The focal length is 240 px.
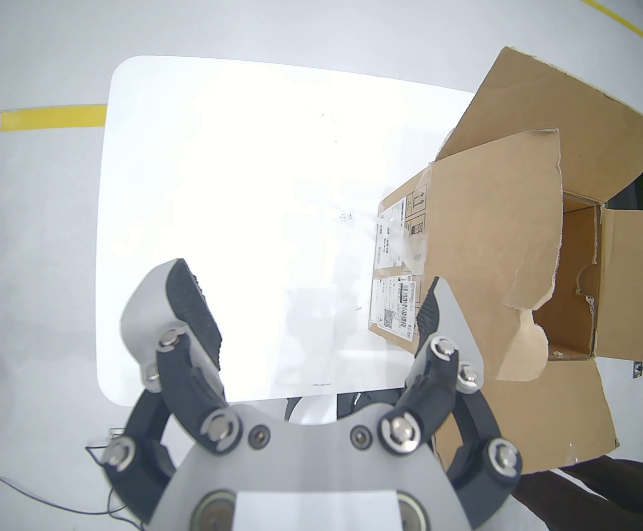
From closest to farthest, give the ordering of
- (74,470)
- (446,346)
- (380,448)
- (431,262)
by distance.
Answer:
(380,448) → (446,346) → (431,262) → (74,470)

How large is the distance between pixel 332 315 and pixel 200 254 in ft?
0.804

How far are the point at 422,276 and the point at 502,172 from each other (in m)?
0.134

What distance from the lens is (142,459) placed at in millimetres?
62

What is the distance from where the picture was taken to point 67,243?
34.69 inches

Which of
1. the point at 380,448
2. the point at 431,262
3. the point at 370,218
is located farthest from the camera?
the point at 370,218

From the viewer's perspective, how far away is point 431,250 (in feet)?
0.926

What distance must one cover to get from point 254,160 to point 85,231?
92.9 cm

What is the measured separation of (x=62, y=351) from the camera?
86.0 centimetres

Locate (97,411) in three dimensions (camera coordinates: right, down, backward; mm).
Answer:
(-835, 554, -866)

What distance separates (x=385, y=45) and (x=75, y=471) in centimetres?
236.3

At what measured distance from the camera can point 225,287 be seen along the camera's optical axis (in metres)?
0.396

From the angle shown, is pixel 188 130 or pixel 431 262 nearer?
pixel 431 262

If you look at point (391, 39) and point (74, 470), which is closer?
point (74, 470)

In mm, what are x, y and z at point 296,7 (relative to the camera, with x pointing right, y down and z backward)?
(-79, -1268, -1080)

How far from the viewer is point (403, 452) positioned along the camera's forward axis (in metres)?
0.052

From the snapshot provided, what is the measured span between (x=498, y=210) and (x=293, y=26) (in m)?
1.410

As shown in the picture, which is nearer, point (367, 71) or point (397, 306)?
point (397, 306)

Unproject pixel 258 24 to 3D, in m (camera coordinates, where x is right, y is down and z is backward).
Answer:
(-0.250, -1.137, -1.047)

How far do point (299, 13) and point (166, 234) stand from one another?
1.381 metres

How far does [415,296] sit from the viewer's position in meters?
0.305

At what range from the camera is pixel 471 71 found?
4.017 ft

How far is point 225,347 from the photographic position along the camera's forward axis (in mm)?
393
